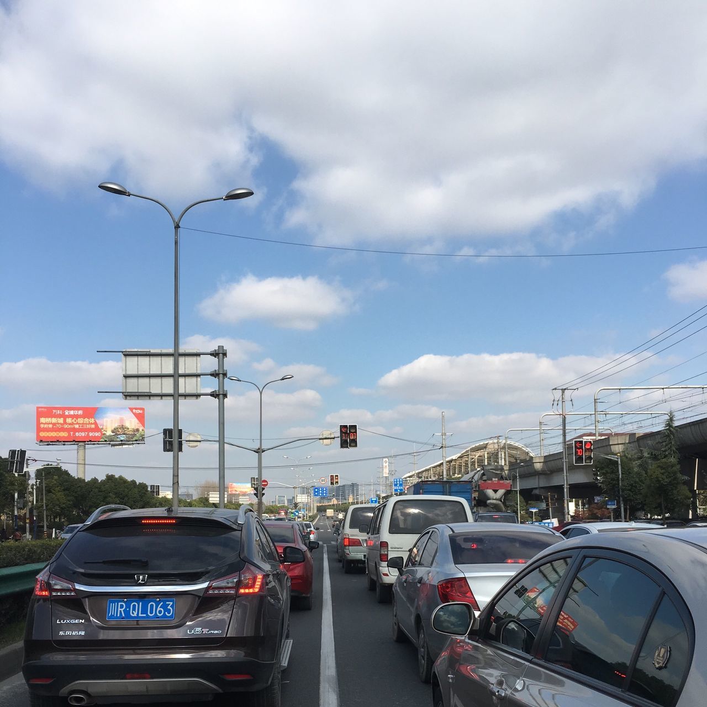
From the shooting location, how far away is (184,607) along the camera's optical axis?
537 centimetres

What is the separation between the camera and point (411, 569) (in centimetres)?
909

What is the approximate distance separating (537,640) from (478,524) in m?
5.70

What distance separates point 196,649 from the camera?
5305 mm

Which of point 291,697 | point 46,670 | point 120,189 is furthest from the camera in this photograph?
point 120,189

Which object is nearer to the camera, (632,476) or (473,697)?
(473,697)

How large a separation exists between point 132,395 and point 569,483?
57.4 m

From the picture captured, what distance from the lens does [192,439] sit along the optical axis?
34.3 meters

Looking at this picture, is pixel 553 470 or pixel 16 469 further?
pixel 553 470

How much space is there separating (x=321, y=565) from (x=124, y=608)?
863 inches

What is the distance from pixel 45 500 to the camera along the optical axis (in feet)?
261

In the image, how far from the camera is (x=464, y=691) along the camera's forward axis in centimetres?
364

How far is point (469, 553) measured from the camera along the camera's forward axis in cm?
778

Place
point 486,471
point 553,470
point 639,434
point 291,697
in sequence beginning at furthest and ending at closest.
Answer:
point 553,470 → point 639,434 → point 486,471 → point 291,697

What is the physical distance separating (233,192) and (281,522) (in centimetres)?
1147

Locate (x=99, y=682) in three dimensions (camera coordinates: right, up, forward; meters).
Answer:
(-1.64, -2.13, 5.18)

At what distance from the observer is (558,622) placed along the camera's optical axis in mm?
2963

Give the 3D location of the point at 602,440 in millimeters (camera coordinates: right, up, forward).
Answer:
(20433, -7144, 65750)

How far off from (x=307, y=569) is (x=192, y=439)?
21.7 metres

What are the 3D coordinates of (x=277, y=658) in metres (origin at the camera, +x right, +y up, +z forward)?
(-0.57, -2.29, 6.00)

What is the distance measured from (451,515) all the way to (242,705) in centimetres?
914

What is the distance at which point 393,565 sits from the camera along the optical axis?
33.6ft
